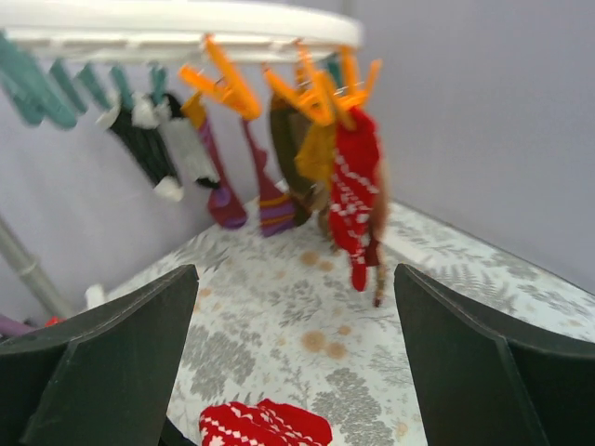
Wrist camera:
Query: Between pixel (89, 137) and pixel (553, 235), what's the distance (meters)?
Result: 0.81m
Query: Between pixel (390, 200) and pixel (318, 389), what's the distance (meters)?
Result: 0.46m
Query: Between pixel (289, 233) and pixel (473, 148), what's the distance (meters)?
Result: 0.39m
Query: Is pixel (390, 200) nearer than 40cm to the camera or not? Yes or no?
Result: no
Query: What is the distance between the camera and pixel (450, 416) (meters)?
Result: 0.10m
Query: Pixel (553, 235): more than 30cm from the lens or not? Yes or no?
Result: yes
